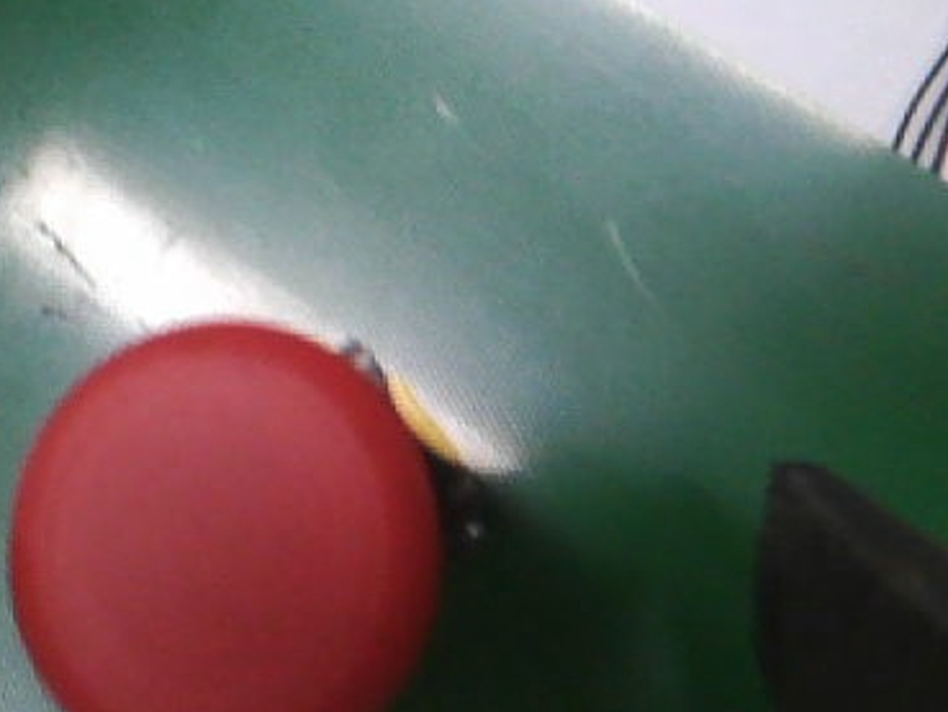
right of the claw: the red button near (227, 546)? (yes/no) No.
